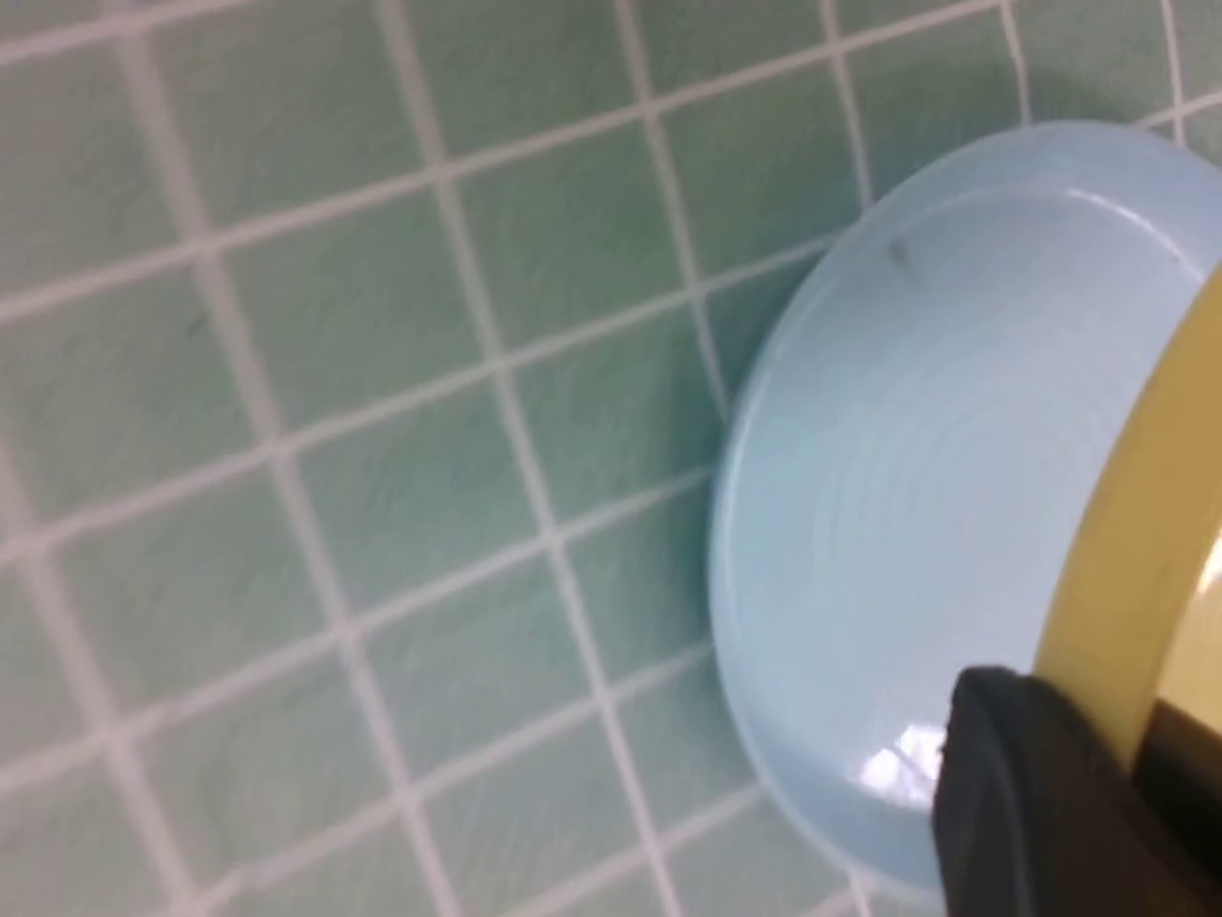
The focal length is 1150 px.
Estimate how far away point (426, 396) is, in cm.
21.9
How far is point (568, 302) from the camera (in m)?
0.226
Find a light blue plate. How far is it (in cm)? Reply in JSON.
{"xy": [940, 396], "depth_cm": 25.0}
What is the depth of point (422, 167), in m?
0.213
